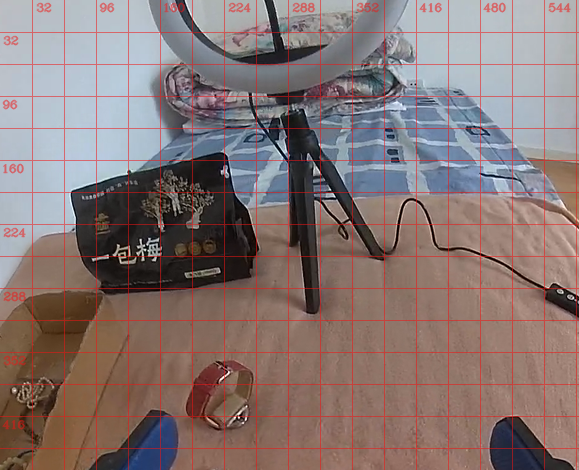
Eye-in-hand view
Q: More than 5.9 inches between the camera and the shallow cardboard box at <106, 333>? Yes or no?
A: Yes.
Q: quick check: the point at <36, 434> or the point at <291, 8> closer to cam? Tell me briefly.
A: I'd say the point at <36, 434>.
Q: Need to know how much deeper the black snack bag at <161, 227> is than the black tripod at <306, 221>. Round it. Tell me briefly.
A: That's about 3 inches.
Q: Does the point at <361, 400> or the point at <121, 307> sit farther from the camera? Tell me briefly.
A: Farther: the point at <121, 307>
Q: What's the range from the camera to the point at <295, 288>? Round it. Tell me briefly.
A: Somewhere near 17 inches.
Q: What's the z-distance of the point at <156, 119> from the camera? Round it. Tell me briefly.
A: It's 45 inches away.
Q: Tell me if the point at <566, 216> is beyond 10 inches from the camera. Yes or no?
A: Yes.
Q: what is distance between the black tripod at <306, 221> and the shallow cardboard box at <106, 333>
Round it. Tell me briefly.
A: That's roughly 10 inches.
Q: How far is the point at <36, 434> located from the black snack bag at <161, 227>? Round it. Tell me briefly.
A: About 11 inches.
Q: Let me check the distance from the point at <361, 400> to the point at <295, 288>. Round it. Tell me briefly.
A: Estimated: 7 inches.
